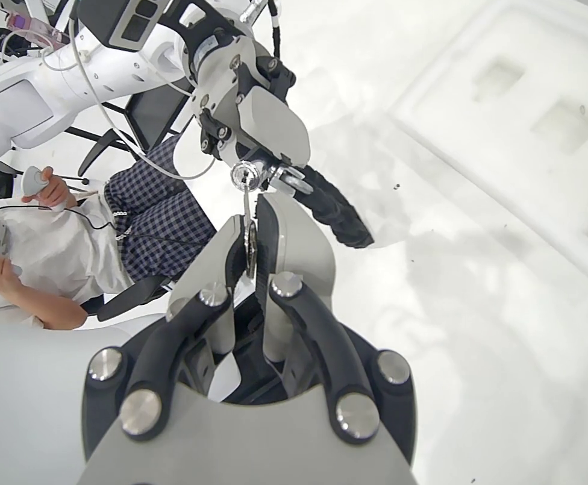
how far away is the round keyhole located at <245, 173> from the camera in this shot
6.1 in
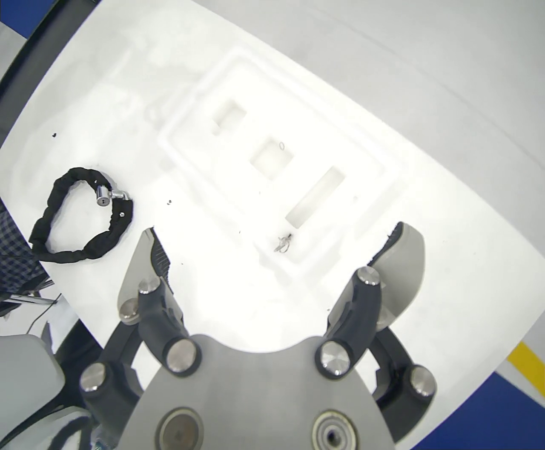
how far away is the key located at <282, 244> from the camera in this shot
10.9 in
